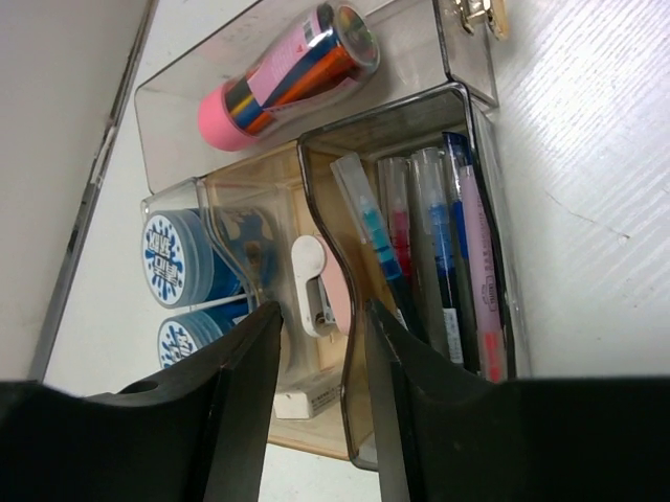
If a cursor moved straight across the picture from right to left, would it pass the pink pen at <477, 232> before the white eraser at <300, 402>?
yes

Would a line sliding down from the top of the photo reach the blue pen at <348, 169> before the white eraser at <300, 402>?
yes

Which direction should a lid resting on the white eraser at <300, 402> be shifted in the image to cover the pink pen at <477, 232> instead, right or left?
right

